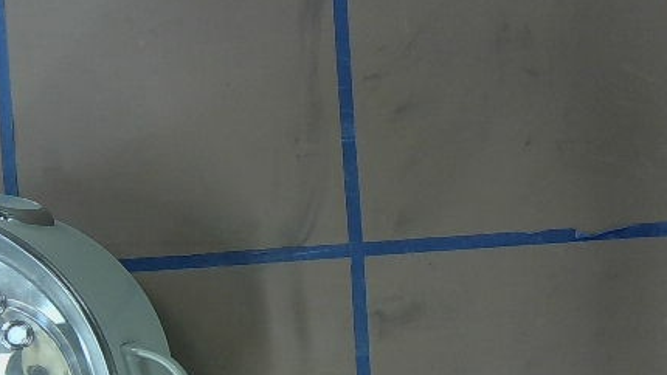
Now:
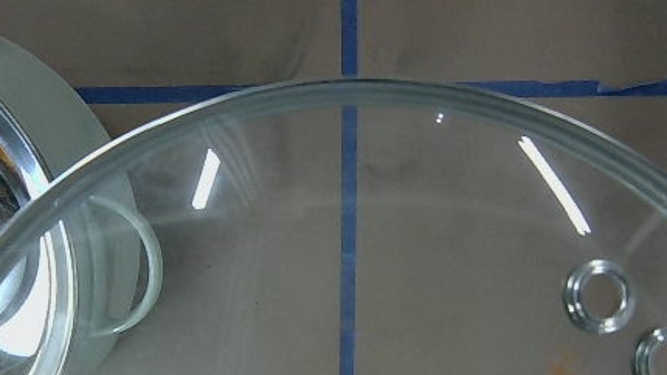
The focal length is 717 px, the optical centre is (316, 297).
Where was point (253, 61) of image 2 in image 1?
[271, 229]
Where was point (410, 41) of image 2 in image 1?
[406, 204]
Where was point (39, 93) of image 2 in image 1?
[90, 265]
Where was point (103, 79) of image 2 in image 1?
[142, 251]
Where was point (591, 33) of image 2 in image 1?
[563, 189]
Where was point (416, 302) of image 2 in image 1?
out of view
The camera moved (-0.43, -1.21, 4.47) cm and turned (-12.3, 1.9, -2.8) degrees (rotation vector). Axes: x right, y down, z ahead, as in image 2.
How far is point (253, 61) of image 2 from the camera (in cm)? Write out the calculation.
Same point in image 1: (271, 229)
Lens distortion: small
Without the rotation = (271, 229) rotated by (12.3, -1.9, 2.8) degrees = (252, 65)
Shift in y = 65 - 61 = 4 px, too small to triangulate
Depth by eye ≈ 44.0 cm
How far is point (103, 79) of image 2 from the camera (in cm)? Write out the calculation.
Same point in image 1: (142, 251)
Lens distortion: small
Without the rotation = (142, 251) rotated by (12.3, -1.9, 2.8) degrees = (116, 81)
Shift in x = 116 - 103 = 13 px
Pixels from centre = 116 - 316 = -200 px
Depth = (focal length × move right - pixels from centre × move ahead) / shift = (717 × (-0.43) - (-200) × 4.47) / 13 = (-308.31 - (-894)) / 13 = 585.69 / 13 = 45.1 cm
